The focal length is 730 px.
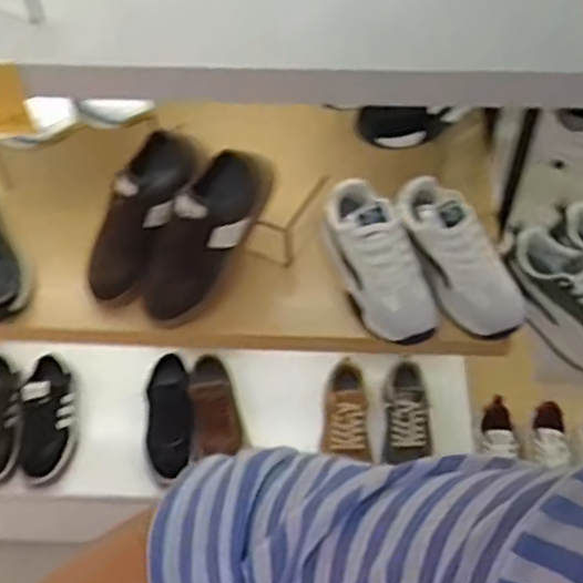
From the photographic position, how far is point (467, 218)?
980mm

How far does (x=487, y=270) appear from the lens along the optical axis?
0.97 meters

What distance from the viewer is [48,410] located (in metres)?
1.37

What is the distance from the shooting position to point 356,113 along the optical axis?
1016 millimetres

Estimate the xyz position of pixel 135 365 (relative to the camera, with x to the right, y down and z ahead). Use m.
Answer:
(-0.298, 0.142, 1.395)

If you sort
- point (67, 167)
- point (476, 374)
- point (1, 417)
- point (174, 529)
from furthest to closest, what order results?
1. point (476, 374)
2. point (1, 417)
3. point (67, 167)
4. point (174, 529)

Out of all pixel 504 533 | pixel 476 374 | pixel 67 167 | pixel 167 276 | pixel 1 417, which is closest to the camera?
pixel 504 533

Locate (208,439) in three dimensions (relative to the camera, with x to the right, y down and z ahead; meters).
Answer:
(-0.149, 0.268, 1.306)

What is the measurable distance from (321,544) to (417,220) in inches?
29.22

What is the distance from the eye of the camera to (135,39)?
919 millimetres

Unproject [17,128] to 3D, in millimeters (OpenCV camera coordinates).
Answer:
(-270, -161, 734)

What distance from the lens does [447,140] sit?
1105mm

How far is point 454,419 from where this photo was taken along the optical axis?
1392 millimetres

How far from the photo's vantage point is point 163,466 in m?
1.33

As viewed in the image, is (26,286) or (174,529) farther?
(26,286)

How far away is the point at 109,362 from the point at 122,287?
16.92 inches

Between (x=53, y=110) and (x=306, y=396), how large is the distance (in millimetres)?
904

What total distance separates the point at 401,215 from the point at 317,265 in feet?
0.48

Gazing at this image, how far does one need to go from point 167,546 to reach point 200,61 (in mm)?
716

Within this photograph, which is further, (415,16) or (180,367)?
(180,367)

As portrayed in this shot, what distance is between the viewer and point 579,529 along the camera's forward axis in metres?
0.22

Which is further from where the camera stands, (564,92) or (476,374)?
(476,374)

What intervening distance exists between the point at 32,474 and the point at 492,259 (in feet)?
2.99
